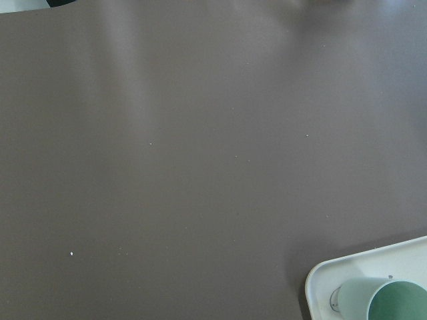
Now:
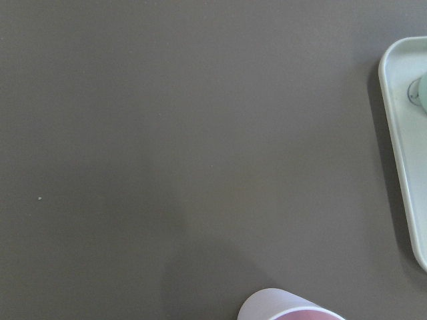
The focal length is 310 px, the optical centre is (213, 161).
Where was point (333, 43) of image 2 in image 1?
[268, 265]
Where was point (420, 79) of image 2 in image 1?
[339, 288]
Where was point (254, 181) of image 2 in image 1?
out of view
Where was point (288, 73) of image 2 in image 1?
[233, 298]
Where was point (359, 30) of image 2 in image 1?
[287, 250]
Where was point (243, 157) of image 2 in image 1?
out of view
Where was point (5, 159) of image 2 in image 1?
out of view
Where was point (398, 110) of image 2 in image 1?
[323, 318]
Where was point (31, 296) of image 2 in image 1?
out of view
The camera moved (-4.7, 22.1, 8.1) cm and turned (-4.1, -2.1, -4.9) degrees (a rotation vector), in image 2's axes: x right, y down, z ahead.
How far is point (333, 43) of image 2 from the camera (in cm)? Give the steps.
Same point in image 1: (268, 265)
Lens distortion: small
With the camera's turn undone = (268, 265) rotated by (4.1, 2.1, 4.9) degrees = (270, 246)
Disparity in y = 246 − 43 = 203 px
Pixels from centre = 246 − 161 = 85 px
Depth = (focal length × move down − pixels from centre × move ahead) / disparity = (310 × 22.1 − 85 × 8.1) / 203 = (6851 − 688.5) / 203 = 6162.5 / 203 = 30.4 cm
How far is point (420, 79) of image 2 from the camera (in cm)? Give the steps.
Same point in image 1: (339, 288)
Lens distortion: small
With the camera's turn undone = (339, 288) rotated by (4.1, 2.1, 4.9) degrees = (338, 275)
Disparity in y = 275 − 79 = 196 px
Pixels from centre = 275 − 161 = 114 px
Depth = (focal length × move down − pixels from centre × move ahead) / disparity = (310 × 22.1 − 114 × 8.1) / 196 = (6851 − 923.4) / 196 = 5927.6 / 196 = 30.2 cm
